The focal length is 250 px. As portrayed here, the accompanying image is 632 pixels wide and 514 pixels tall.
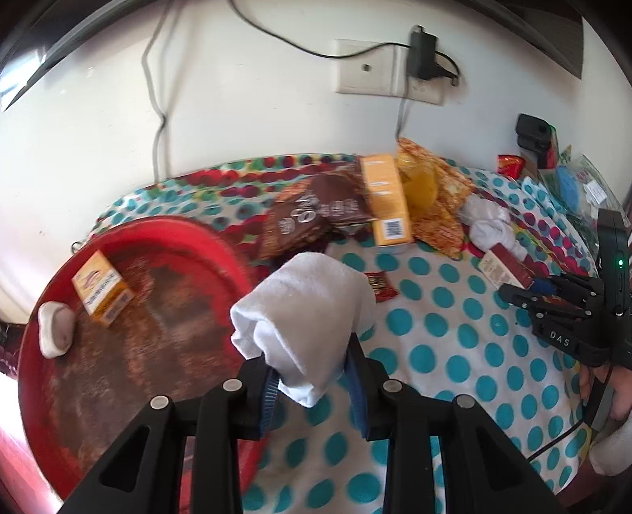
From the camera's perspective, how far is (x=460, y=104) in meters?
0.307

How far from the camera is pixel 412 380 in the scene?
0.523 feet

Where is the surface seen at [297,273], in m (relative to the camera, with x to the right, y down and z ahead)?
(-0.008, 0.007, 0.108)

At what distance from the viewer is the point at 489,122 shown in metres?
0.327

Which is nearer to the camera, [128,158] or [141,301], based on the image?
[141,301]

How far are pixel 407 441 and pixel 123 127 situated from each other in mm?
466

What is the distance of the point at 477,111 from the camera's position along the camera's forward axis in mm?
313

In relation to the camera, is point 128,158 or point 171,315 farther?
point 128,158

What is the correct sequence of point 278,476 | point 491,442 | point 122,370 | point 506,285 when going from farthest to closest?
point 506,285, point 122,370, point 278,476, point 491,442

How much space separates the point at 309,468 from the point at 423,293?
0.575 feet

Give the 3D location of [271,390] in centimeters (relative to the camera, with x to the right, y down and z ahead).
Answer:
(-1.7, 5.0, 8.2)

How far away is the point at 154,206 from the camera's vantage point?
31.2cm

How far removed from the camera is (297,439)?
0.427 ft

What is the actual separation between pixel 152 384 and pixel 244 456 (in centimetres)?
11.0

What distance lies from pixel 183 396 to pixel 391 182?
0.246 metres

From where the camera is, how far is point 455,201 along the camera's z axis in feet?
0.860

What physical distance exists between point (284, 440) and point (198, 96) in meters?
0.403

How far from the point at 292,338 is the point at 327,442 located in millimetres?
103

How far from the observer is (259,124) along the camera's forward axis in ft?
1.044

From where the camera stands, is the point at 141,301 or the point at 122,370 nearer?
the point at 122,370

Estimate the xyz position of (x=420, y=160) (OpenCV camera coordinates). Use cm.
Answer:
(13.0, -12.1, 27.1)

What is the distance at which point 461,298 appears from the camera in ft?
0.680

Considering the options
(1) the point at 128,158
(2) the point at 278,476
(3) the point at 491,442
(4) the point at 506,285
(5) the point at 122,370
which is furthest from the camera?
(1) the point at 128,158
